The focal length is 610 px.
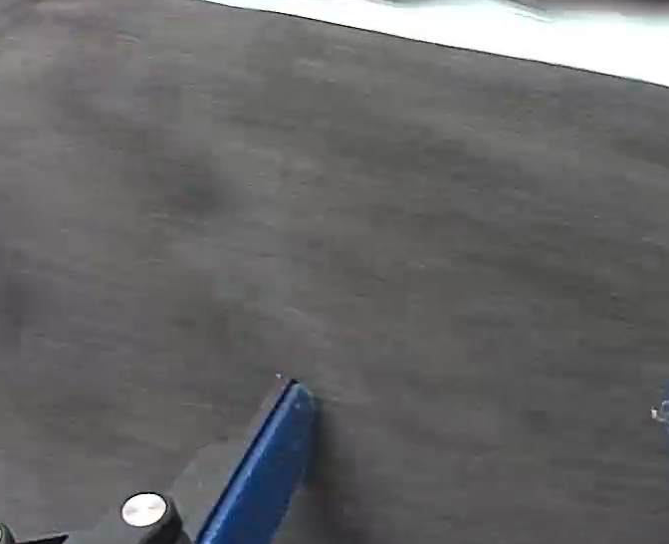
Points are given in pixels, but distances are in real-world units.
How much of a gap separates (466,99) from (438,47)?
22 millimetres

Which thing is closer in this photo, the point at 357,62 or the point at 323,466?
the point at 323,466

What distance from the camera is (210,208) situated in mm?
163

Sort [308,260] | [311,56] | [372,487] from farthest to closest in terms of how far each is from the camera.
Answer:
[311,56], [308,260], [372,487]

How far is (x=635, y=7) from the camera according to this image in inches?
7.86

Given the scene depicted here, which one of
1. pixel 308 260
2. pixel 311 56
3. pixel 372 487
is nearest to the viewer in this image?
pixel 372 487

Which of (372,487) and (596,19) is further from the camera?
(596,19)

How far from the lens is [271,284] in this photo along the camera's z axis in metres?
0.149

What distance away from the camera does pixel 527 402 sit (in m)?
0.125

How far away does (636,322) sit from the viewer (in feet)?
0.411

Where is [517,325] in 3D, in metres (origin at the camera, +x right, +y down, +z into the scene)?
(0.041, 0.012, 0.132)

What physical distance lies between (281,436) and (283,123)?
0.095 metres

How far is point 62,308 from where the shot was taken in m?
0.159

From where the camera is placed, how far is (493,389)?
0.128 m

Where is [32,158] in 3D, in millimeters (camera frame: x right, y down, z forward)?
(-103, -34, 184)

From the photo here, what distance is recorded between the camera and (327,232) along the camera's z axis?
0.152 m

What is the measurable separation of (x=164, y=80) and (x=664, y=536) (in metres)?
0.187

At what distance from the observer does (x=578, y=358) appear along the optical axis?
0.413ft

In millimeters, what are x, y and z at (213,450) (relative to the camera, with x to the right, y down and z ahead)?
(-21, 29, 97)

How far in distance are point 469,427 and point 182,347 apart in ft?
0.232

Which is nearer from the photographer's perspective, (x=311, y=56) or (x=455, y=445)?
(x=455, y=445)

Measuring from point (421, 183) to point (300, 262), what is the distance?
3.6 centimetres
